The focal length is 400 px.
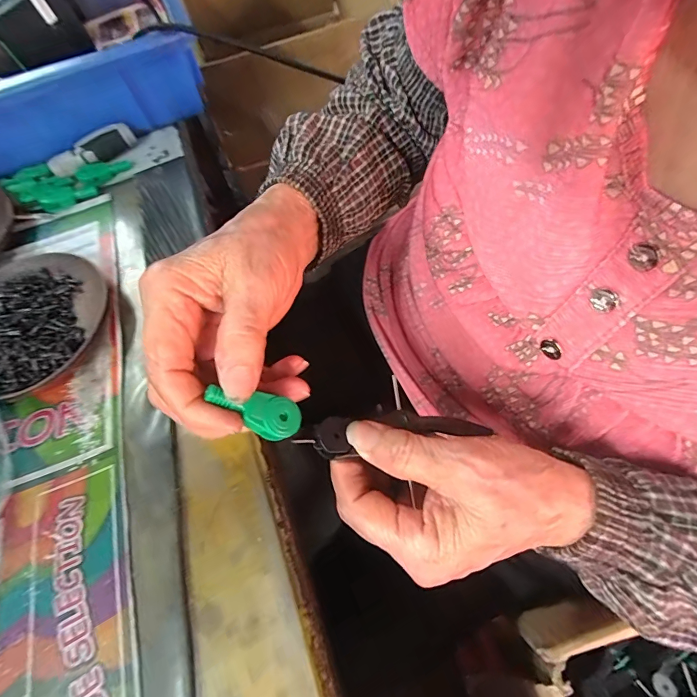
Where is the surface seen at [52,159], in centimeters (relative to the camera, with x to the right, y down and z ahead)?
(-27.0, -17.2, 36.2)

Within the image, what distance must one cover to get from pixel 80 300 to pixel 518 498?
310mm

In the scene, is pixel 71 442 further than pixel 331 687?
Yes

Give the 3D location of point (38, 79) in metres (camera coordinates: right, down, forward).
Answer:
(-0.250, -0.216, 0.320)

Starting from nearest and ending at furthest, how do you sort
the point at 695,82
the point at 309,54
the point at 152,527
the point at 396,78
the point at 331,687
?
the point at 695,82, the point at 331,687, the point at 152,527, the point at 396,78, the point at 309,54

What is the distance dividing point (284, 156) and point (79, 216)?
20.8 centimetres

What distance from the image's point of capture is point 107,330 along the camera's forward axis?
27.8 centimetres

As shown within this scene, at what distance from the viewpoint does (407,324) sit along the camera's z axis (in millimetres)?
338

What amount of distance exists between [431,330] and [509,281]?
0.094 meters

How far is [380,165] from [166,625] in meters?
0.302

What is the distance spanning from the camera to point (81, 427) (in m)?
0.250

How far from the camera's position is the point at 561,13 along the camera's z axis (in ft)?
0.502

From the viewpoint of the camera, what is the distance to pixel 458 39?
20.2cm

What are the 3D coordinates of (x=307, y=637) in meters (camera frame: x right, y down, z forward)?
(-0.020, 0.137, 0.189)

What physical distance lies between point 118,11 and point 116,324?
481 millimetres

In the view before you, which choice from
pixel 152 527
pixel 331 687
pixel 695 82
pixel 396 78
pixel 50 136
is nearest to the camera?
pixel 695 82

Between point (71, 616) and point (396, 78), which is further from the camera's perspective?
point (396, 78)

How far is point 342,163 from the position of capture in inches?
10.35

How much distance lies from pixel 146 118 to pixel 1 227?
0.158 metres

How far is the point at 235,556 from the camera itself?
0.204 m

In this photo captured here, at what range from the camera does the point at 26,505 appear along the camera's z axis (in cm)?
23.2

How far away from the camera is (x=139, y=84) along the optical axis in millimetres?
340
